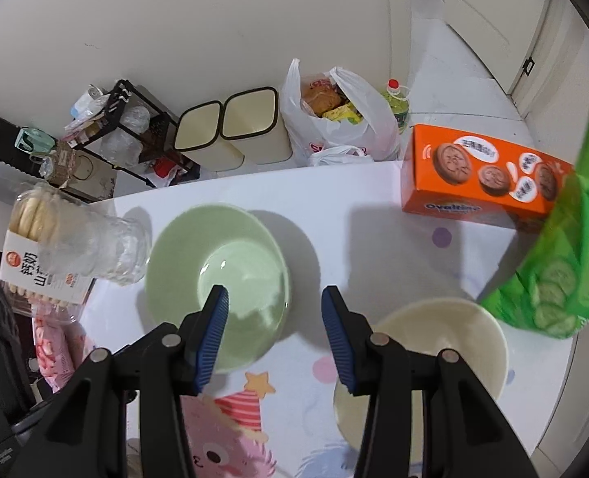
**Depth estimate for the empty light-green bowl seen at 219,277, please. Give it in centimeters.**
The depth is 22 cm.

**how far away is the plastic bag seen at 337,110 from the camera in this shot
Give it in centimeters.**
Roughly 73 cm from the viewpoint.

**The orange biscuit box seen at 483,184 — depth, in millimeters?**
I'd say 120 mm.

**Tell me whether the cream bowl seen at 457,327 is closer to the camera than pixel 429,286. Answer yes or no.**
yes

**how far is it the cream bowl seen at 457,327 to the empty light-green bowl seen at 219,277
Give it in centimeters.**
Around 20 cm, point to point.

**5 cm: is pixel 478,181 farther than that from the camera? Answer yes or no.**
yes

